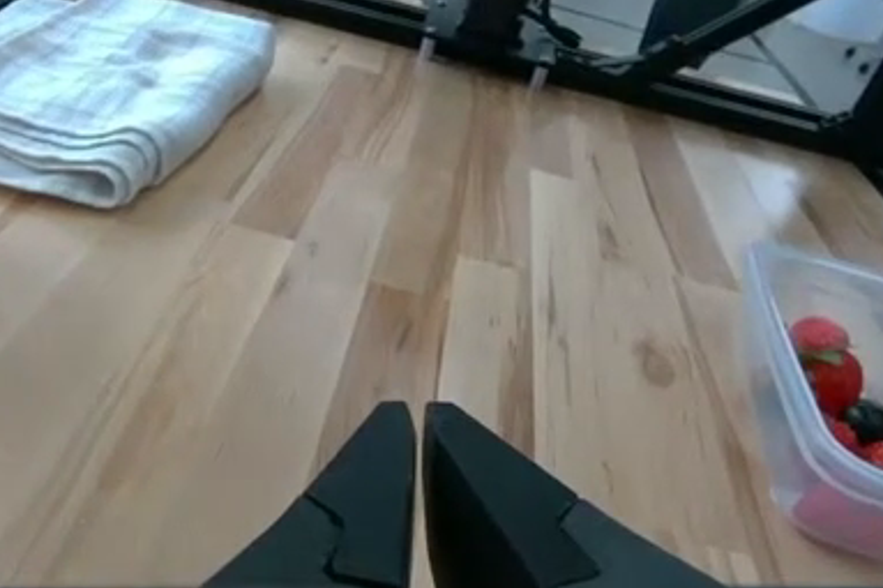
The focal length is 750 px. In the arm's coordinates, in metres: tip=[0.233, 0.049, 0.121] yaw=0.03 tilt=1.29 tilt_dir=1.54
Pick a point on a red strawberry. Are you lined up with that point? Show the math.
Red strawberry: at (840, 519)
Where the gripper would land if lowered straight down: below the picture
Error right in the picture ≈ 0.205 m
Error up in the picture ≈ 0.111 m
Picture right, in the arm's axes = (cos(yaw), sin(yaw)) = (cos(0.03), sin(0.03)) = (1.000, 0.030)
Picture up, in the arm's axes = (-sin(yaw), cos(yaw)) = (-0.030, 1.000)
Move = error right × picture right + error up × picture up = 0.205 × (1.000, 0.030) + 0.111 × (-0.030, 1.000) = (0.202, 0.117) m
New position = tip + move = (0.233, 0.049) + (0.202, 0.117) = (0.435, 0.166) m
Length of the move = √(0.202² + 0.117²) = 0.233 m
Lined up (within 0.02 m)? 0.233 ≥ 0.02, so no
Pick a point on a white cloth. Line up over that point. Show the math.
White cloth: at (91, 86)
Where the gripper would land if lowered straight down: below the picture
Error right in the picture ≈ -0.159 m
Error up in the picture ≈ 0.374 m
Picture right, in the arm's axes = (cos(yaw), sin(yaw)) = (cos(0.03), sin(0.03)) = (1.000, 0.030)
Picture up, in the arm's axes = (-sin(yaw), cos(yaw)) = (-0.030, 1.000)
Move = error right × picture right + error up × picture up = -0.159 × (1.000, 0.030) + 0.374 × (-0.030, 1.000) = (-0.170, 0.369) m
New position = tip + move = (0.233, 0.049) + (-0.170, 0.369) = (0.063, 0.418) m
Length of the move = √((-0.170)² + 0.369²) = 0.406 m
Lined up before moving (within 0.02 m)? 0.406 ≥ 0.02, so no
